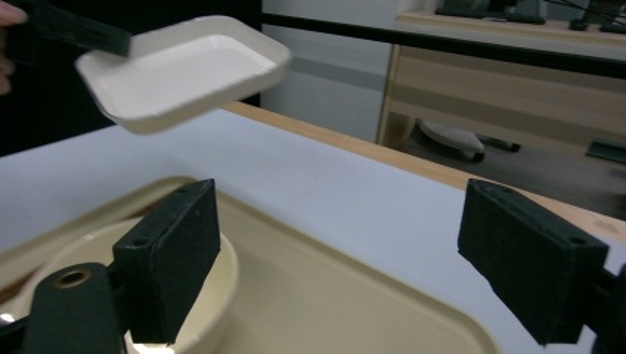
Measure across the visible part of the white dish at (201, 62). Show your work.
True span ~ 16.1 cm
Edge pixels: (96, 101), (271, 40)
Apparent span = sqrt((271 - 96)**2 + (101 - 40)**2) = 185 px
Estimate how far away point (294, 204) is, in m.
0.382
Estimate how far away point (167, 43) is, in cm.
32.1
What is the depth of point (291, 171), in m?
0.445
